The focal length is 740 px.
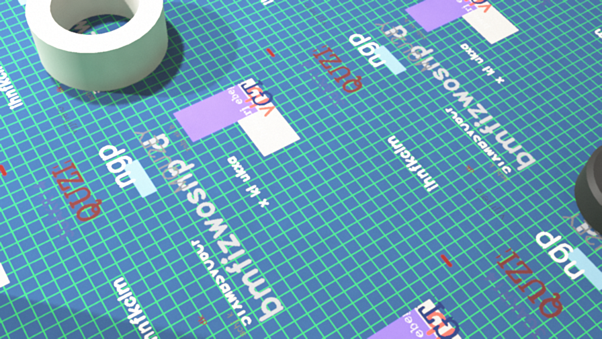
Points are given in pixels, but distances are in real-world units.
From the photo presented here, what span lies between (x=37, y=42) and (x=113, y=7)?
0.304ft

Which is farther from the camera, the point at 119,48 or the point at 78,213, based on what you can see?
the point at 119,48

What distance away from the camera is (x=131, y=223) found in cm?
57.3

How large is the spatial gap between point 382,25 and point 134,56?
23.8 centimetres

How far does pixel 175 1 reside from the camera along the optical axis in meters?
0.717

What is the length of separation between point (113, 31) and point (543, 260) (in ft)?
1.289

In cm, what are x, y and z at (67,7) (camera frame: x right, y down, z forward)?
(-21.1, -14.6, 67.1)

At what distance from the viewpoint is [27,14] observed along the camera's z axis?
62.9cm

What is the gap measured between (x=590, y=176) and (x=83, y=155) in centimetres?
40.5

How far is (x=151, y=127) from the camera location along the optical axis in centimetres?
62.8

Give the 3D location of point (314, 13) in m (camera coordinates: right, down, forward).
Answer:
(0.013, -0.150, 0.717)

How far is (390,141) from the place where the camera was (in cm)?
63.2

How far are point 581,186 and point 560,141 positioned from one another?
63 millimetres

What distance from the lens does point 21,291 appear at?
0.537 meters

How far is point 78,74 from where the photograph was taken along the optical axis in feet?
2.071

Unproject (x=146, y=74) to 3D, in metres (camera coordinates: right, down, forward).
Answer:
(-0.137, -0.084, 0.659)

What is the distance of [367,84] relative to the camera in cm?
66.8

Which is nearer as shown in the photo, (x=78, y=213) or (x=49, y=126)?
(x=78, y=213)

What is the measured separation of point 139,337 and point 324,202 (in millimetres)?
176

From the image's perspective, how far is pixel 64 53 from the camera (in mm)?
613

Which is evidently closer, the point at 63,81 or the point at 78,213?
the point at 78,213
